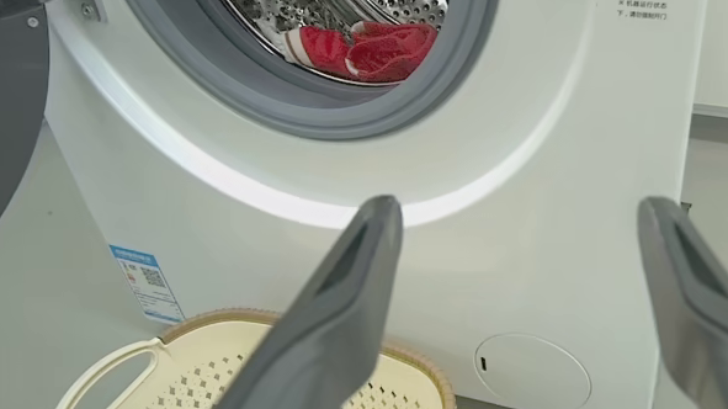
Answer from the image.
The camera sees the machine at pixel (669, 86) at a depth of three hundred twenty-one millimetres.
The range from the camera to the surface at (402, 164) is four hundred seventy-two millimetres.
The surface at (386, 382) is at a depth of five hundred twenty-one millimetres.
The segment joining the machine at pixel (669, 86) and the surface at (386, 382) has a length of three hundred thirty-one millimetres.
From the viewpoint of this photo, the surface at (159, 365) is five hundred fifty-seven millimetres away.
